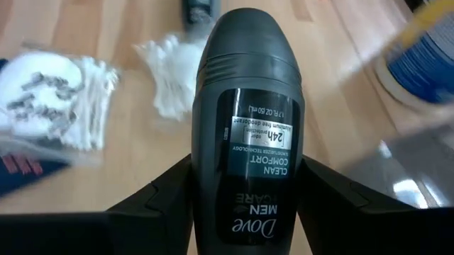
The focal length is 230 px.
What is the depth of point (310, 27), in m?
0.306
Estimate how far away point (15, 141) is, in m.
0.167
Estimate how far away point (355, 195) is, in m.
0.065
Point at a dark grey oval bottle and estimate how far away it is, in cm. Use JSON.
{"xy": [248, 107], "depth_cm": 7.7}
